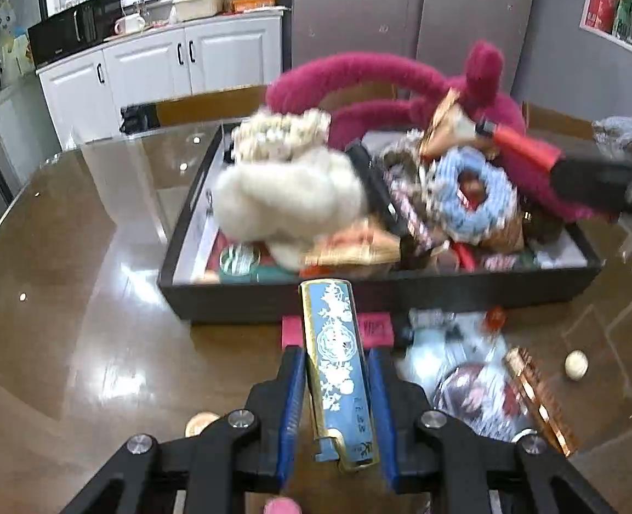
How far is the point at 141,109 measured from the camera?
1.460ft

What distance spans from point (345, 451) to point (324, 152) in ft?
0.554

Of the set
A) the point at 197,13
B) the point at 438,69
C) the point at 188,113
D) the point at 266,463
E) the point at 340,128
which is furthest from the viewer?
the point at 197,13

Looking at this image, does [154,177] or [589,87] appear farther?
[589,87]

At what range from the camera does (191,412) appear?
0.170 m

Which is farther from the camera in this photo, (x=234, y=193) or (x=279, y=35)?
(x=279, y=35)

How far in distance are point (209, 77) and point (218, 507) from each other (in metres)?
1.695

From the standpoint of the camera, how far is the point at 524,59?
40.27 inches

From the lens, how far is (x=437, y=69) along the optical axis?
41.92 inches

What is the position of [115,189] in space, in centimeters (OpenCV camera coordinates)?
(-22.3, -7.6, 32.2)

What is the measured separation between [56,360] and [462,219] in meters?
0.300

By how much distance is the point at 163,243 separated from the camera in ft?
0.863

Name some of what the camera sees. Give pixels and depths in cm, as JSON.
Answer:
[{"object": "blue lighter", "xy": [339, 367], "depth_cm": 11.7}, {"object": "small cream ball", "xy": [577, 365], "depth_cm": 17.2}, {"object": "white fluffy scrunchie", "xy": [286, 197], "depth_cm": 18.6}, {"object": "black tray", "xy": [374, 287], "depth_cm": 18.6}]

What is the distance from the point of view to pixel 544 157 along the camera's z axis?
112 mm

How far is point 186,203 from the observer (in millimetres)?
231

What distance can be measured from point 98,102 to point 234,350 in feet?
5.905

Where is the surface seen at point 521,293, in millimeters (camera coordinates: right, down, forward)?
(139, 24, 198)

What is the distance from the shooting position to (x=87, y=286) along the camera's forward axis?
0.231 metres
